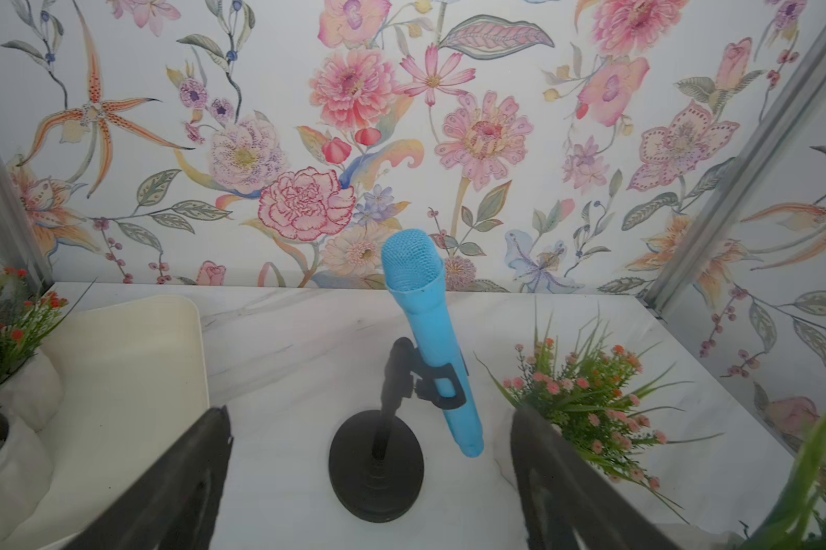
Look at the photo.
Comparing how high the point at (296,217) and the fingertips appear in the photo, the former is higher.
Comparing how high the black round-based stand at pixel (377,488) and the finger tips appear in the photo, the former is lower.
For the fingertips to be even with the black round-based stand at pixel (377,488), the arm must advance 16.0 cm.
